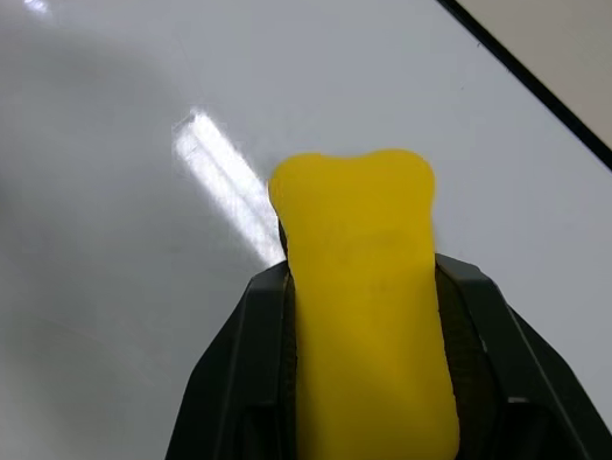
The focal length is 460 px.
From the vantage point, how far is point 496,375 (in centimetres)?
6.3

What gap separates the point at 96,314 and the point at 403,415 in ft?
0.250

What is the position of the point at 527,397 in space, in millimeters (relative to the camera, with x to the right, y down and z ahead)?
(30, 23, 61)

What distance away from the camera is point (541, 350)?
67 millimetres

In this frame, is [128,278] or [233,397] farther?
[128,278]

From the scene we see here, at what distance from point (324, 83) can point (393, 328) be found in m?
0.080

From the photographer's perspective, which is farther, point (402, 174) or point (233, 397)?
point (402, 174)

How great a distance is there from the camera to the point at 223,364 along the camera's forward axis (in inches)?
2.63

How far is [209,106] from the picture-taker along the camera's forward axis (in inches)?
5.15

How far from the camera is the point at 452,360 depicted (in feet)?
0.252

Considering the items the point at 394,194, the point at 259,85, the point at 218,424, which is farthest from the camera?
the point at 259,85

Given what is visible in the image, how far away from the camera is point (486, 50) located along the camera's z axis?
0.135 metres

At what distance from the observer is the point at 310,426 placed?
0.253 ft

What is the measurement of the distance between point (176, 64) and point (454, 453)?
0.396 feet

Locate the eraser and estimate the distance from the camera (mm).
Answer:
(366,306), 84 mm

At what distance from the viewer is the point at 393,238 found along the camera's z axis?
9.0cm

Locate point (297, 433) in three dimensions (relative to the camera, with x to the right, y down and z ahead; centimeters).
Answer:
(-0.1, 3.4, 7.7)
